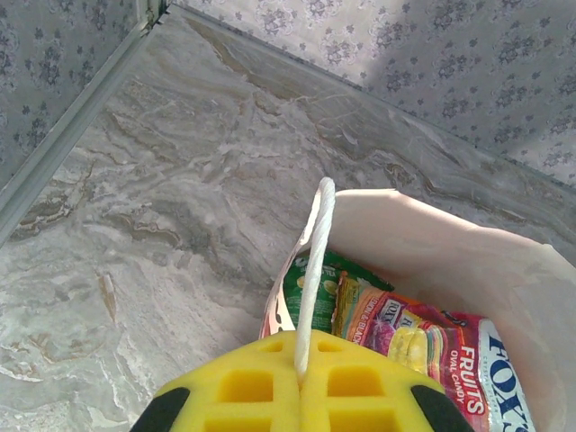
If you measured straight from the paper bag at (423, 226) to the point at (243, 203) with a ruler, what would you get?
0.280m
camera to the point at (238, 138) distance pls
0.498m
Depth to the snack packets at (432, 347), please.
0.244m
What's the depth to the point at (43, 233)?
0.370m
From this vantage point, how far off is the paper bag at (423, 226)?
0.220m
Of the two, the point at (58, 202) and the point at (248, 184), which one is farther back?
the point at (248, 184)
